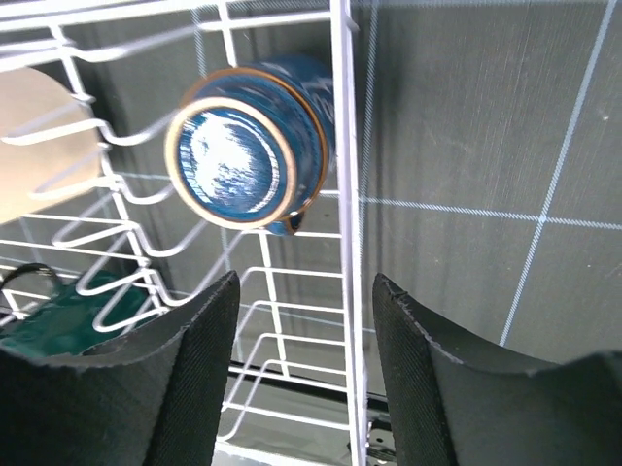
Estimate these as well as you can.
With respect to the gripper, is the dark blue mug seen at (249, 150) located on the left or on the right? left
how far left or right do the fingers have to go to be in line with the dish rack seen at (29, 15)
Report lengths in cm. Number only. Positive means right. -18.5
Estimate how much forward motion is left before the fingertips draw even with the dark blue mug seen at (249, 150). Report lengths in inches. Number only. 0.9
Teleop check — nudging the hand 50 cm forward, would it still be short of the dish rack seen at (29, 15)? No
